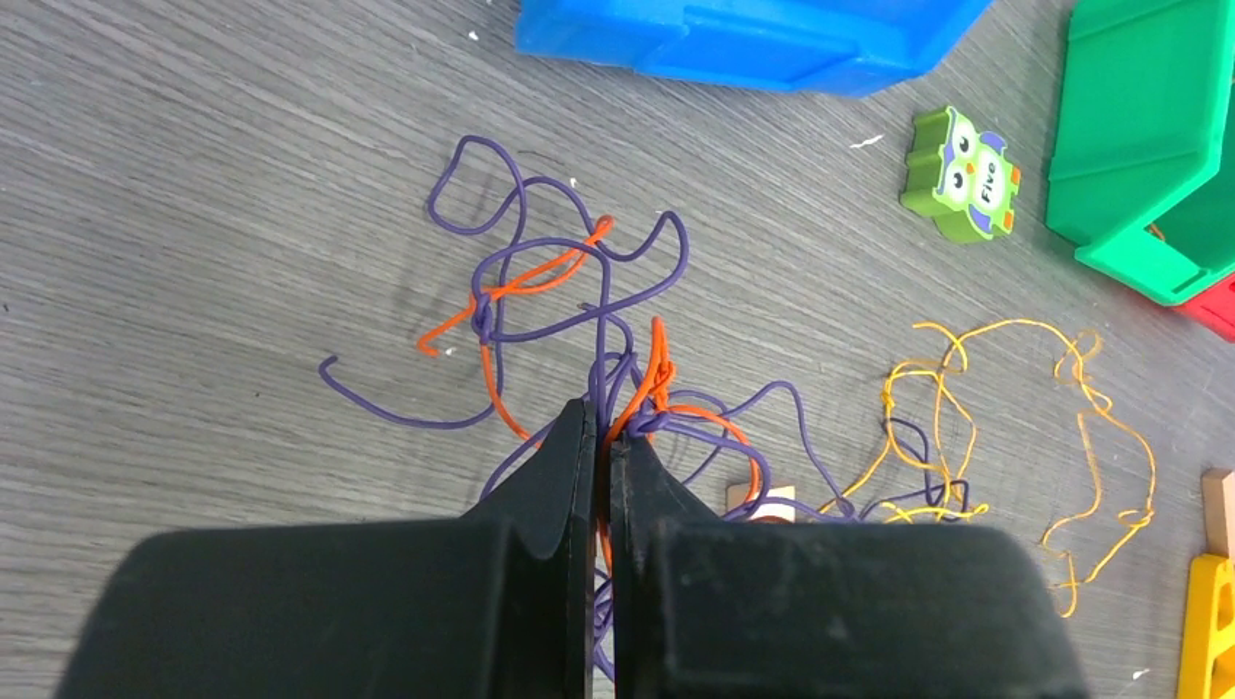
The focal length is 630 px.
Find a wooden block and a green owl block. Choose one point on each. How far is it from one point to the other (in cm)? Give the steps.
Wooden block: pixel (734, 495), depth ≈ 25.6 cm
Green owl block: pixel (963, 185), depth ≈ 30.4 cm
Difference across the image ≈ 18.5 cm
Depth difference = 30.4 − 25.6 = 4.8 cm
Straight-line distance = √(difference across the image² + depth difference²) = √(18.5² + 4.8²) = 19.1 cm
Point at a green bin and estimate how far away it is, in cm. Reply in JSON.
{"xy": [1138, 174], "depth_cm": 33.0}
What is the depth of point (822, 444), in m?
0.284
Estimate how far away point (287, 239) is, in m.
0.176
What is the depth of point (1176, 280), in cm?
38.2
